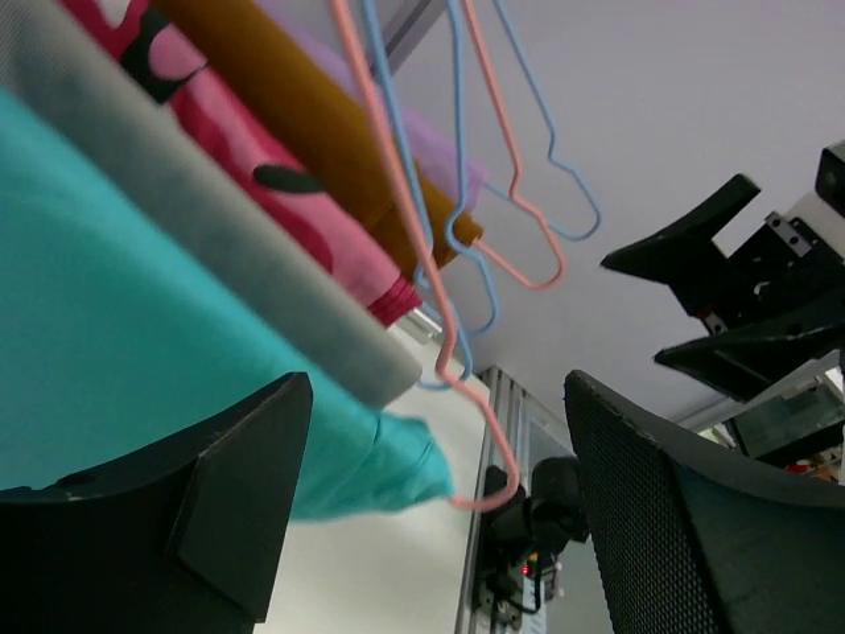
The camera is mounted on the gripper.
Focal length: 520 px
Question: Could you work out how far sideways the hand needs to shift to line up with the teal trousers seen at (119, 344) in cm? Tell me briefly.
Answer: About 10.8 centimetres to the left, I think.

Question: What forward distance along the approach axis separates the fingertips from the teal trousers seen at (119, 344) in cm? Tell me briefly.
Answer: 2.4 centimetres ahead.

